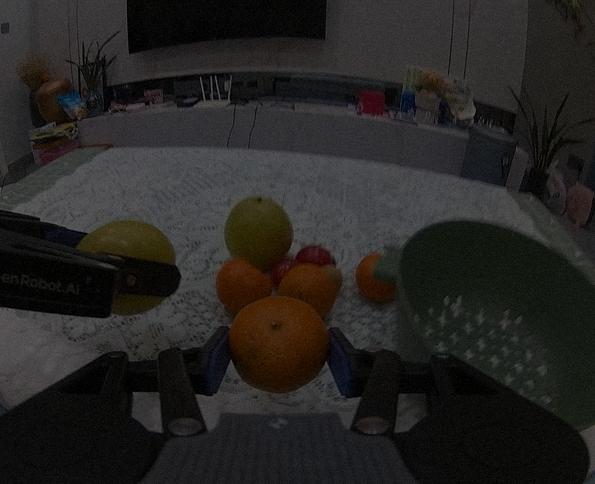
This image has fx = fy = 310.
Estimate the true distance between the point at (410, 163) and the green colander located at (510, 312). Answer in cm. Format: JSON {"value_cm": 143.6}
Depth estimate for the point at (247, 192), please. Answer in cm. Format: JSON {"value_cm": 45.2}
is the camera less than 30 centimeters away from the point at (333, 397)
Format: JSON {"value": true}
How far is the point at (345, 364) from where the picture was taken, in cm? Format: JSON {"value_cm": 10.0}
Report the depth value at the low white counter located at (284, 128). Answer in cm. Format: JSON {"value_cm": 157.3}
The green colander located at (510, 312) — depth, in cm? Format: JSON {"value_cm": 24.9}
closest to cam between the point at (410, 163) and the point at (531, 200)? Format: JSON {"value": "point at (531, 200)"}
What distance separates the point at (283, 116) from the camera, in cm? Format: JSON {"value_cm": 154.0}
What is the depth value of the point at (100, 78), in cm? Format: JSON {"value_cm": 171.2}
